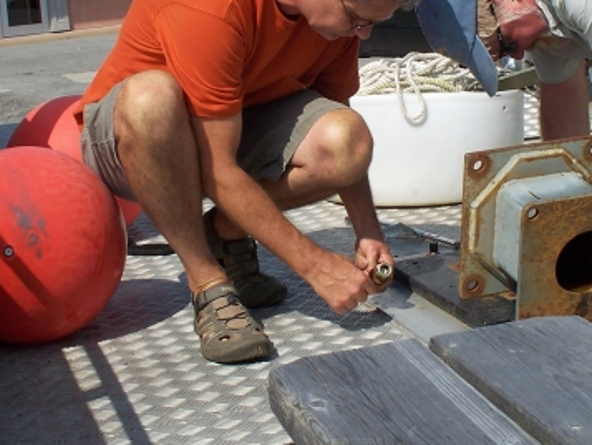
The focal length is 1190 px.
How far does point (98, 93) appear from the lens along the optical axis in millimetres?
3766

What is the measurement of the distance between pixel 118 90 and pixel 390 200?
1784 millimetres

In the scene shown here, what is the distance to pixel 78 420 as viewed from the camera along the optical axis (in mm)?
3103

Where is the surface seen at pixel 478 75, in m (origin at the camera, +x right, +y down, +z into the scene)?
(0.63, -0.50, 4.02)

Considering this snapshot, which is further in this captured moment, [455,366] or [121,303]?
[121,303]

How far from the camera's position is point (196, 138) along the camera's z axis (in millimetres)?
3392

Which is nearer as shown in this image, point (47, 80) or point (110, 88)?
point (110, 88)

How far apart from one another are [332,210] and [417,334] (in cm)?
167

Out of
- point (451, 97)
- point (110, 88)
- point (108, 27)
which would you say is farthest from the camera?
point (108, 27)

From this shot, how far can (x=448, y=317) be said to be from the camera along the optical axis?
3475 millimetres

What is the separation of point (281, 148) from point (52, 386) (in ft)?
3.21

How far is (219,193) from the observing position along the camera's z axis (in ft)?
11.0

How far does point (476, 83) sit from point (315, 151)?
1628mm

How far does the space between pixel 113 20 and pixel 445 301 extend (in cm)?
2000

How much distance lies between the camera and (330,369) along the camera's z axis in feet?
5.96

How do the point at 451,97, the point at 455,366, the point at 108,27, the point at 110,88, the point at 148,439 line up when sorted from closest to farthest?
the point at 455,366 → the point at 148,439 → the point at 110,88 → the point at 451,97 → the point at 108,27

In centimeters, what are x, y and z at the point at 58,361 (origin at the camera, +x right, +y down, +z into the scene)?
(-68, 39, 351)

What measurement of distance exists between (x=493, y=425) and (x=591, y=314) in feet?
6.11

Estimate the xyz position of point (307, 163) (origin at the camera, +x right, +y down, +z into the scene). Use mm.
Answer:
(36, -181, 3655)

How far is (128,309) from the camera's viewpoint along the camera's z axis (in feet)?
13.0

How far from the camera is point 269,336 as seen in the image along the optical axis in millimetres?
3628

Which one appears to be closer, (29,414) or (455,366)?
(455,366)

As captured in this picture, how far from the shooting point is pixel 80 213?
3.47 meters
